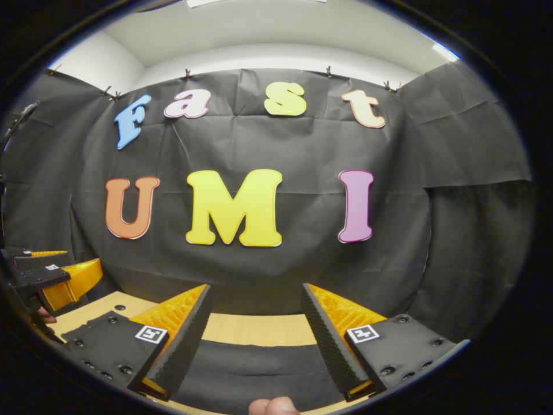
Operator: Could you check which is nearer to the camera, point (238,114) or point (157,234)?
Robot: point (157,234)
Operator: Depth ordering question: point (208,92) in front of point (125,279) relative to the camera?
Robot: nope
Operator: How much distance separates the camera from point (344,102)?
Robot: 30.4in
